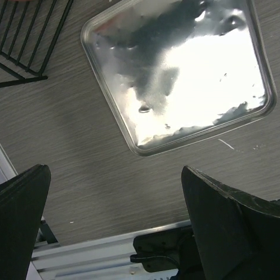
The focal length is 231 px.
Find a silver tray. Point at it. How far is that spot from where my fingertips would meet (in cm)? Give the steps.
Where the fingertips would meet: pixel (115, 168), depth ≈ 14.9 cm
Silver tray: pixel (184, 74), depth ≈ 27.7 cm
Forward = object depth - fingertip depth = 27.7 - 14.9 = 12.8 cm
Right of the fingertips ≈ 8.1 cm
Down from the fingertips ≈ -9.7 cm
Straight-line distance = sqrt(forward^2 + right^2 + down^2) = sqrt(12.8^2 + 8.1^2 + (-9.7)^2) = 18.0 cm
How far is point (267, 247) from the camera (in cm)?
6.5
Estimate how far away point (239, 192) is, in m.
0.098
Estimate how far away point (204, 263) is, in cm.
11.1
